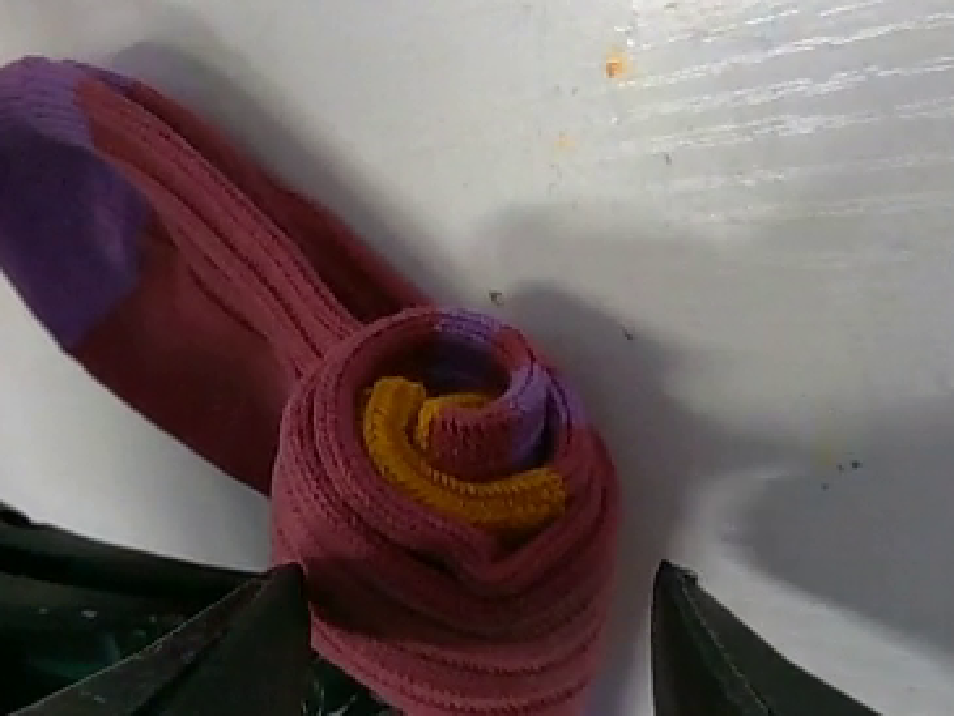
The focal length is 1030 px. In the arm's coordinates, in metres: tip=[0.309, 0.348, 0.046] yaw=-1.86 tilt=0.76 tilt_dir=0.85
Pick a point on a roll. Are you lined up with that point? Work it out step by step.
Roll: at (453, 497)
Spot straight below the gripper: (475, 597)
Offset right in the image: about -0.003 m
Offset up in the image: about 0.016 m
Image right, in the arm's axes = (cos(yaw), sin(yaw)) = (cos(-1.86), sin(-1.86)) = (-0.285, -0.958)
Image up, in the arm's axes = (-sin(yaw), cos(yaw)) = (0.958, -0.285)
Move = offset right * image right + offset up * image up = -0.003 * (-0.285, -0.958) + 0.016 * (0.958, -0.285) = (0.016, -0.002) m
Goal = tip + move = (0.309, 0.348) + (0.016, -0.002) = (0.325, 0.346) m
Distance to move = sqrt(0.016^2 + (-0.002)^2) = 0.016 m
Lined up (within 0.02 m)? 0.016 < 0.02, so yes
